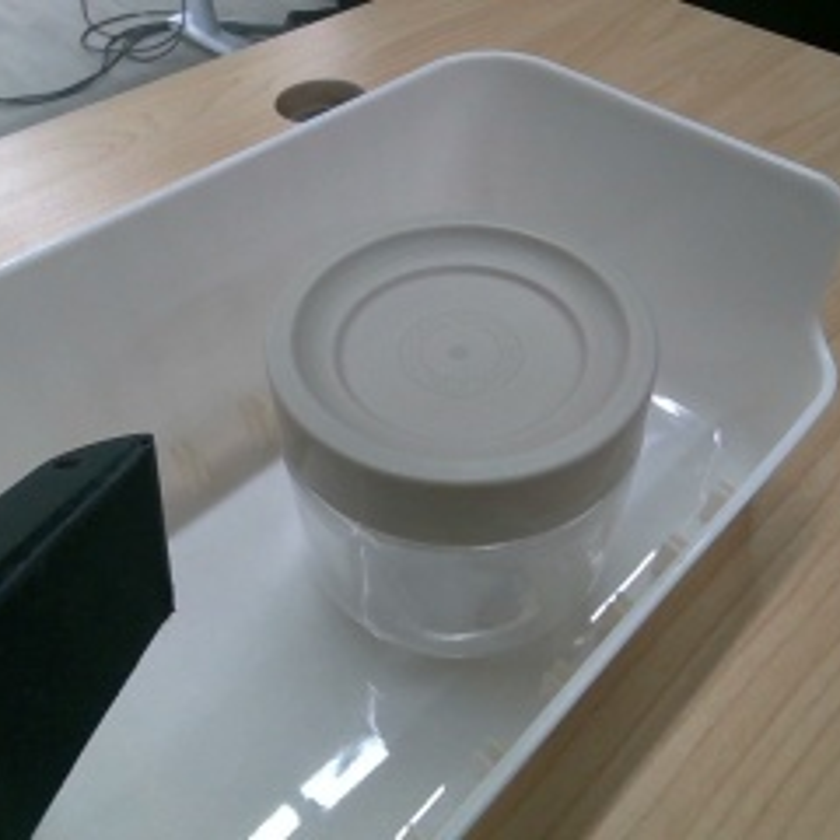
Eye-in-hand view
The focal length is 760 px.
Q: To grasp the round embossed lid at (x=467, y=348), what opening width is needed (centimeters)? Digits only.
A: 7.2
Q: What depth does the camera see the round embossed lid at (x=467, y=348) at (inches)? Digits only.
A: 6.3
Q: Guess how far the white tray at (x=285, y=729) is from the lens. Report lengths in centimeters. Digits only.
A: 19.2
